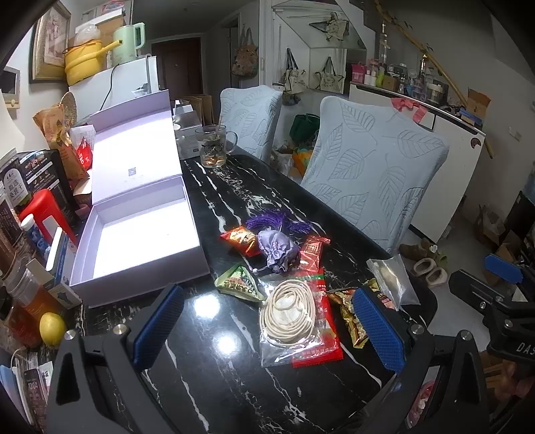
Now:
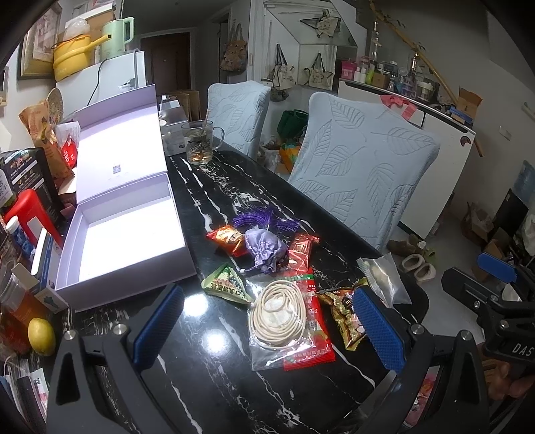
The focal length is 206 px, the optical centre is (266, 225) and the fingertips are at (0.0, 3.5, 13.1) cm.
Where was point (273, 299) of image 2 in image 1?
[283, 298]
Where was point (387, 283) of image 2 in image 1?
[395, 284]
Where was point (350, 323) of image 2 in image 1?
[358, 322]
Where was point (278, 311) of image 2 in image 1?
[289, 309]
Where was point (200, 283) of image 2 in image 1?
[213, 282]
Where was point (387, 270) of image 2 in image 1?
[396, 270]
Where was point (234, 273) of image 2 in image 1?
[247, 273]
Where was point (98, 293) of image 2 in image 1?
[111, 290]
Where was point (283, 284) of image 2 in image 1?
[294, 283]
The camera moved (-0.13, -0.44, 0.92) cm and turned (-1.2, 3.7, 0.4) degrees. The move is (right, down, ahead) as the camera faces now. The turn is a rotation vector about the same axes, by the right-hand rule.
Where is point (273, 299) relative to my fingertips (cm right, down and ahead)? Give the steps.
Match in image 1: (283, 298)
Lens distortion: small
Corrected for the turn = (283, 298) rotated by (1.2, -3.7, -0.4) degrees = (270, 293)
Parallax in y = 293 − 299 = -6 px, too small to triangulate
Depth ≈ 23.0 cm
Right of the camera ≈ 0.8 cm
Down from the camera ≈ 8.6 cm
Offset = (right, down, depth) − fingertips = (0.8, 8.6, 23.0) − (0.0, 3.5, 13.1) = (0.8, 5.1, 9.9) cm
Between the fingers? no
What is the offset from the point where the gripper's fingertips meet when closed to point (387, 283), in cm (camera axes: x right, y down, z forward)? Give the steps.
Match in image 1: (395, 284)
Lens distortion: too large to triangulate
Depth ≈ 23.1 cm
Right of the camera ≈ 16.0 cm
Down from the camera ≈ 7.6 cm
Offset = (right, down, depth) − fingertips = (16.0, 7.6, 23.1) − (0.0, 3.5, 13.1) = (16.0, 4.1, 10.0) cm
Between the fingers? no
